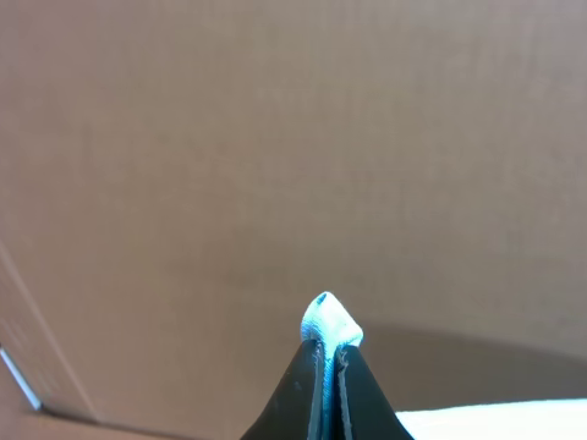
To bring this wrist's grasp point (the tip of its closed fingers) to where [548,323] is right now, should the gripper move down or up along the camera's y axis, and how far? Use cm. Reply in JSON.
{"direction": "down", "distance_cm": 5.7}

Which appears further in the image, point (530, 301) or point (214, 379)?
point (214, 379)

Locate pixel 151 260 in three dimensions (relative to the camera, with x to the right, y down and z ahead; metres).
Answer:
(-0.133, 0.039, 0.388)

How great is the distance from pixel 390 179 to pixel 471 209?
0.212 feet

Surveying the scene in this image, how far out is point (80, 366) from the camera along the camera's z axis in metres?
0.533

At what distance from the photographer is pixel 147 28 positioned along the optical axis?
0.265 metres

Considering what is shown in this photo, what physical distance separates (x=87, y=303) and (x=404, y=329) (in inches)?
13.25

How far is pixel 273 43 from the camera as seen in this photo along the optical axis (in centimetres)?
25.1

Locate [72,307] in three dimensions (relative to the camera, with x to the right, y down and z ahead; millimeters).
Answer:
(-242, 97, 462)

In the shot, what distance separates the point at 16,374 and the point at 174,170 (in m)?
0.468

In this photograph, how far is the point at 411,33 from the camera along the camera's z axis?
0.749 ft

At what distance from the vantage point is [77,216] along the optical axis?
37.8 centimetres

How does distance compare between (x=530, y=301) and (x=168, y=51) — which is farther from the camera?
(x=530, y=301)

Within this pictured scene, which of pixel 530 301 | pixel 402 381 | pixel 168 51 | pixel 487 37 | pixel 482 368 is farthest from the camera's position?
pixel 402 381

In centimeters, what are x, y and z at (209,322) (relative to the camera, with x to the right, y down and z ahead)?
(-8.5, 10.6, 42.2)

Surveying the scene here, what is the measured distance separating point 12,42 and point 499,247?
15.05 inches

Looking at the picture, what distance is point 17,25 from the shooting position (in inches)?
11.24

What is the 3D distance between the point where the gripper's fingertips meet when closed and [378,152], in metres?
0.204

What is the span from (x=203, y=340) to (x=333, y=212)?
22.9 cm

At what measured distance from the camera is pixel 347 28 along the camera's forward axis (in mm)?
235

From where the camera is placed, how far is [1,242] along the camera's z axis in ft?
1.393

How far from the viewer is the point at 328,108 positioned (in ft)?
0.871

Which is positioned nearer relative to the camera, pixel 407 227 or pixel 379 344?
pixel 407 227

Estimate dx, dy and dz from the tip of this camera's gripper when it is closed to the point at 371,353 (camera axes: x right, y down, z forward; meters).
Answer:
(0.070, 0.101, 0.300)

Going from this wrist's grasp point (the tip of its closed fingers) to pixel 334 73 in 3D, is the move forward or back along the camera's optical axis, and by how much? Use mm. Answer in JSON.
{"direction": "forward", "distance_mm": 157}

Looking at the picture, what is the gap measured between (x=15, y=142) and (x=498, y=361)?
0.468 metres

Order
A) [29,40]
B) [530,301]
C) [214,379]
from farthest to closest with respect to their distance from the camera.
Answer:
1. [214,379]
2. [530,301]
3. [29,40]
